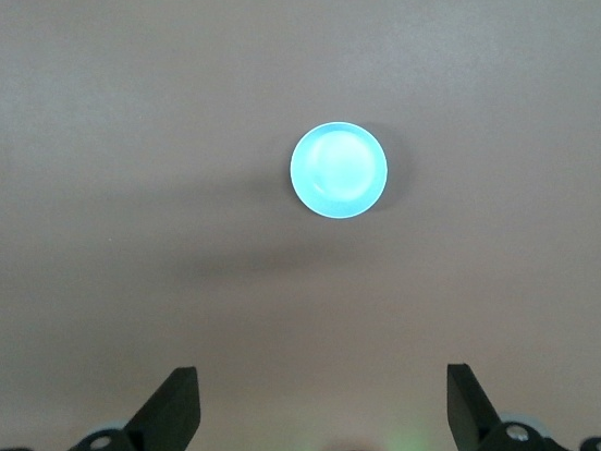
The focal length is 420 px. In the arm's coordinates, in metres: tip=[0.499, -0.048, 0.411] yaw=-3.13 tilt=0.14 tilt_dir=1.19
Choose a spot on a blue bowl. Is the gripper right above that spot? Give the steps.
Blue bowl: pixel (339, 168)
Spot straight below the gripper: (356, 186)
Offset right in the picture ~ -0.023 m
Offset up in the picture ~ 0.024 m
Picture right, in the arm's axes = (cos(yaw), sin(yaw)) = (cos(-3.13), sin(-3.13)) = (-1.000, -0.012)
Picture up, in the arm's axes = (-sin(yaw), cos(yaw)) = (0.012, -1.000)
Move = offset right * picture right + offset up * picture up = -0.023 * (-1.000, -0.012) + 0.024 * (0.012, -1.000) = (0.023, -0.024) m
New position = tip + move = (0.499, -0.048) + (0.023, -0.024) = (0.522, -0.072) m
Length of the move = sqrt(0.023**2 + (-0.024)**2) = 0.033 m
Lined up (within 0.02 m)? 0.033 >= 0.02, so no
